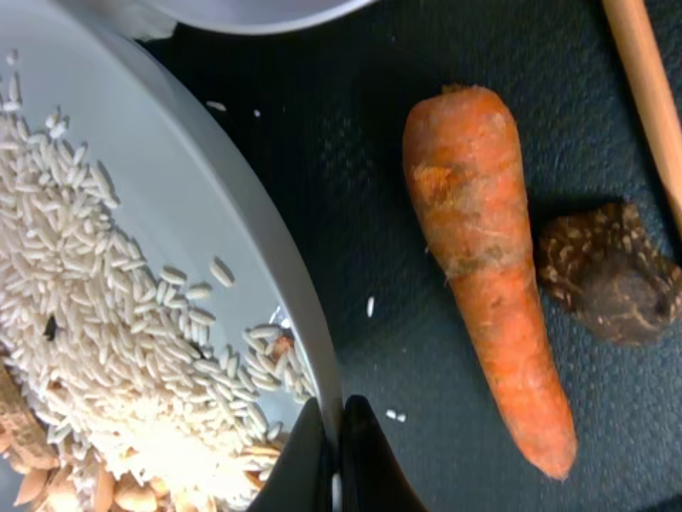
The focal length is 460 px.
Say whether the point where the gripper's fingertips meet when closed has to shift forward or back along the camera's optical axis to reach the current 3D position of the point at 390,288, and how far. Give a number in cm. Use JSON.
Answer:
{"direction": "forward", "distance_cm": 6.5}

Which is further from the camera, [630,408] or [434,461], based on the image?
[434,461]

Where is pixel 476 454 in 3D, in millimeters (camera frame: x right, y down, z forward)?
(51, 74, 171)

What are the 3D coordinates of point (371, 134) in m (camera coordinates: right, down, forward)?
(0.010, -0.039, 0.147)

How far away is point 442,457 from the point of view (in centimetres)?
17.5

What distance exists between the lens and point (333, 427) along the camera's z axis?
82 millimetres

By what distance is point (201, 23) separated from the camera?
0.106m

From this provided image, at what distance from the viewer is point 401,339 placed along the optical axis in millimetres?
164

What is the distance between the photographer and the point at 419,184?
123 millimetres

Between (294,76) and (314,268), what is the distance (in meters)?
0.065

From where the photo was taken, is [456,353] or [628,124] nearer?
[628,124]

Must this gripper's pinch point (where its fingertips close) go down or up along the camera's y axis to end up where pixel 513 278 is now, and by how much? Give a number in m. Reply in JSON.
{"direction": "up", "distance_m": 0.028}

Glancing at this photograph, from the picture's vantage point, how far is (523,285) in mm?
128

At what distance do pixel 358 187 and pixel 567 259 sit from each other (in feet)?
0.219

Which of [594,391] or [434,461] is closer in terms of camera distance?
[594,391]

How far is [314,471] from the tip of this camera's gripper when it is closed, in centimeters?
3.1

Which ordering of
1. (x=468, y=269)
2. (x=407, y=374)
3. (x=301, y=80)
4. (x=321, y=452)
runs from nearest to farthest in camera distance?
(x=321, y=452)
(x=468, y=269)
(x=301, y=80)
(x=407, y=374)

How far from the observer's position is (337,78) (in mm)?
144

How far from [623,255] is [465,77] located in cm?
6.6

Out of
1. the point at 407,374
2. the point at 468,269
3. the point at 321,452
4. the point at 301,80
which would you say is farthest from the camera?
the point at 407,374

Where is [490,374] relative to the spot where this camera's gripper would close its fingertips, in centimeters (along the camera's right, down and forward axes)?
(4.6, 0.2, 4.5)

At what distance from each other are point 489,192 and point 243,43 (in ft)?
0.303

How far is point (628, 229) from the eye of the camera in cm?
12.4

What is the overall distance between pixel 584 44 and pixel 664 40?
0.019 metres

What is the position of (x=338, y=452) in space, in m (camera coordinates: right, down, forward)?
(0.000, 0.034, 0.079)

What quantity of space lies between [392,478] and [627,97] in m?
0.121

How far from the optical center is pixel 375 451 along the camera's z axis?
0.226 ft
